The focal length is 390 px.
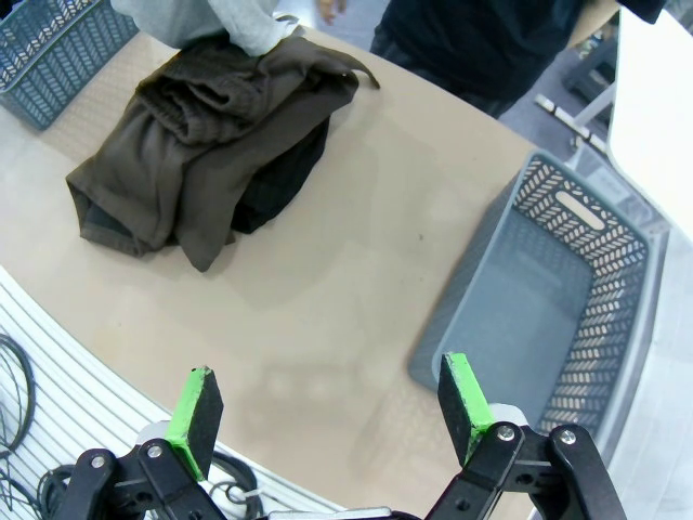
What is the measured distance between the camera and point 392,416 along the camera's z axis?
17.37 inches

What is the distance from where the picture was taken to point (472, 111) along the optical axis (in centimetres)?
57.2

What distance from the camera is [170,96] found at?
0.37m

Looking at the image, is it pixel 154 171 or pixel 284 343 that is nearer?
pixel 154 171

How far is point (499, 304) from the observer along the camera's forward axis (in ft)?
1.60

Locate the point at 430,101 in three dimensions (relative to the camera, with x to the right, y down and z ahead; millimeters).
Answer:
(132, -255, 567)

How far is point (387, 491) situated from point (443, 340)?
0.715ft

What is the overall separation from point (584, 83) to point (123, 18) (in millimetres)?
2192

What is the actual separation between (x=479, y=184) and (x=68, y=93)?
0.67m

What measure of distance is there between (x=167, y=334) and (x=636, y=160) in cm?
87.4

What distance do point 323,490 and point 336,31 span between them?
1.92 m

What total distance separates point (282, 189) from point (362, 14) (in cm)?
181.8

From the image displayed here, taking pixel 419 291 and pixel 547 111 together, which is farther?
pixel 547 111

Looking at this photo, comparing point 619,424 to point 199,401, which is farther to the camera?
point 619,424

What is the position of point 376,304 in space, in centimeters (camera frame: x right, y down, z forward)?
(3.7, 4.7, 47.4)

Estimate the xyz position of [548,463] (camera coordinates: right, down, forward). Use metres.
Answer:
(0.053, 0.051, 0.084)

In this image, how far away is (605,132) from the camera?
176.9 cm

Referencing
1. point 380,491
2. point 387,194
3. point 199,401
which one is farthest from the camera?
point 387,194

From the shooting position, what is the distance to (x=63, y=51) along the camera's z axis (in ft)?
1.36

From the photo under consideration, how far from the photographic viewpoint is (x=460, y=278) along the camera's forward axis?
1.416 ft

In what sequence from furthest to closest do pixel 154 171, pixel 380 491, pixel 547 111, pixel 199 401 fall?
1. pixel 547 111
2. pixel 380 491
3. pixel 154 171
4. pixel 199 401

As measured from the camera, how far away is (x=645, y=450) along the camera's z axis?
63.5 centimetres

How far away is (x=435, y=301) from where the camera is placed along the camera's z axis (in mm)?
483
